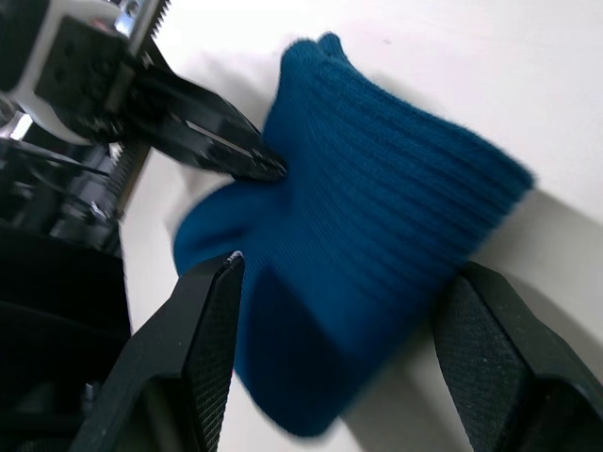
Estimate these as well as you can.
Give me the range from the camera to point <420, 257>. (in mm) Roughly 77 mm.
Is point <363, 204> less than 46 mm away from where the picture was taken? No
Point <329, 85> is it farther from camera than point <213, 400>? Yes
Next, the distance between point <329, 85> and point <235, 310>. (in mm) Somewhere around 61 mm.
How far is point <363, 204> to point <302, 417>? (in mm) Roughly 55 mm in a straight line.
